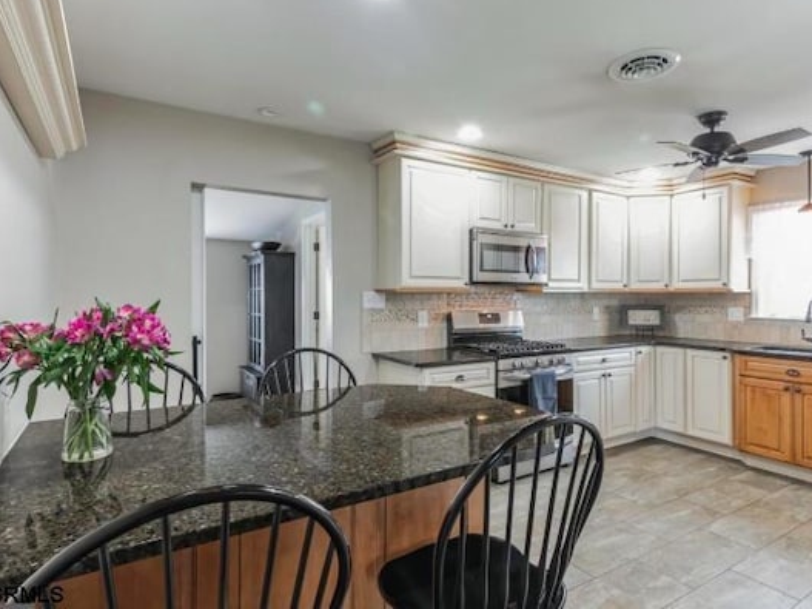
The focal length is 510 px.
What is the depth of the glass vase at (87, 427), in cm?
131.7
